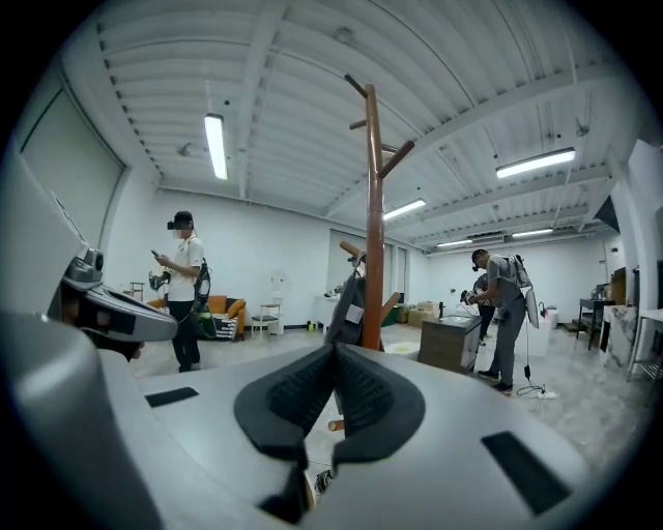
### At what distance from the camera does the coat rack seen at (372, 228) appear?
Approximately 1.0 feet

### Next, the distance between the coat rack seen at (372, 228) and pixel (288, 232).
Approximately 13.6 feet

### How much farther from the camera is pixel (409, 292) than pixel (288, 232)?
Approximately 5.7 feet

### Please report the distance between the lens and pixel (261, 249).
Approximately 12.3 feet

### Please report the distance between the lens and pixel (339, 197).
Approximately 12.3 feet

